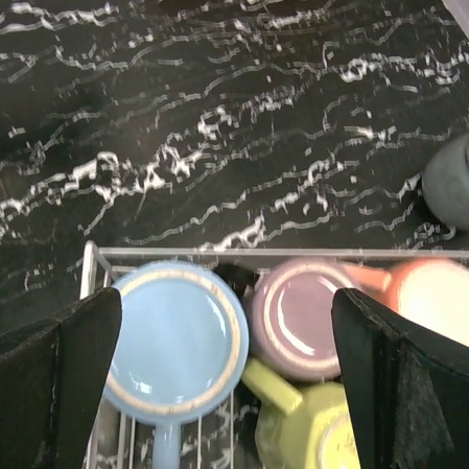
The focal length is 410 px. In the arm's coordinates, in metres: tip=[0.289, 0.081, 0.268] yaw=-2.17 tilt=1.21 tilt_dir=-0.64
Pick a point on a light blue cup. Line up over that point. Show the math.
Light blue cup: pixel (182, 347)
Spot straight below the gripper: (209, 335)
Error right in the picture ≈ -0.017 m
Error up in the picture ≈ -0.008 m
Picture right, in the arm's axes = (cos(yaw), sin(yaw)) = (cos(-2.17), sin(-2.17)) = (-0.564, -0.826)
Picture up, in the arm's axes = (-sin(yaw), cos(yaw)) = (0.826, -0.564)
Move = error right × picture right + error up × picture up = -0.017 × (-0.564, -0.826) + (-0.008) × (0.826, -0.564) = (0.003, 0.019) m
Target = tip + move = (0.289, 0.081) + (0.003, 0.019) = (0.292, 0.100) m
Distance to move = √(0.003² + 0.019²) = 0.019 m
Lined up to begin with (within 0.02 m)? 0.019 < 0.02, so yes
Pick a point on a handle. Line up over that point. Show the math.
Handle: pixel (263, 381)
Spot straight below the gripper: (209, 335)
Error right in the picture ≈ 0.039 m
Error up in the picture ≈ -0.029 m
Picture right, in the arm's axes = (cos(yaw), sin(yaw)) = (cos(-2.17), sin(-2.17)) = (-0.564, -0.826)
Picture up, in the arm's axes = (-sin(yaw), cos(yaw)) = (0.826, -0.564)
Move = error right × picture right + error up × picture up = 0.039 × (-0.564, -0.826) + (-0.029) × (0.826, -0.564) = (-0.046, -0.016) m
Target = tip + move = (0.289, 0.081) + (-0.046, -0.016) = (0.243, 0.065) m
Distance to move = √((-0.046)² + (-0.016)²) = 0.049 m
Lined up to begin with (within 0.02 m)? 0.049 ≥ 0.02, so no
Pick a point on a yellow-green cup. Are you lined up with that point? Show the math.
Yellow-green cup: pixel (305, 441)
Spot straight below the gripper: (209, 335)
Error right in the picture ≈ 0.056 m
Error up in the picture ≈ -0.062 m
Picture right, in the arm's axes = (cos(yaw), sin(yaw)) = (cos(-2.17), sin(-2.17)) = (-0.564, -0.826)
Picture up, in the arm's axes = (-sin(yaw), cos(yaw)) = (0.826, -0.564)
Move = error right × picture right + error up × picture up = 0.056 × (-0.564, -0.826) + (-0.062) × (0.826, -0.564) = (-0.083, -0.011) m
Target = tip + move = (0.289, 0.081) + (-0.083, -0.011) = (0.206, 0.070) m
Distance to move = √((-0.083)² + (-0.011)²) = 0.084 m
Lined up (within 0.02 m)? 0.084 ≥ 0.02, so no
